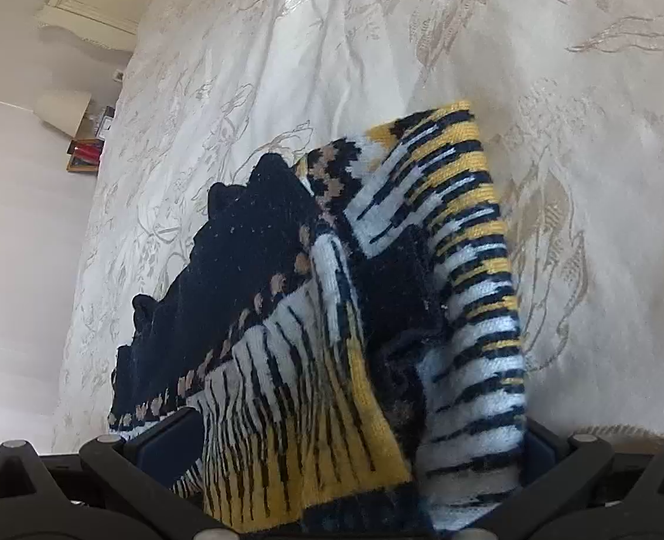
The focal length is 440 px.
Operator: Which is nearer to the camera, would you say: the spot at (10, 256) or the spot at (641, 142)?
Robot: spot at (641, 142)
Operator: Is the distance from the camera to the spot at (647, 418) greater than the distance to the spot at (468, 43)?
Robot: no
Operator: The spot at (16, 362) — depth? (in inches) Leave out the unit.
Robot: 49.8
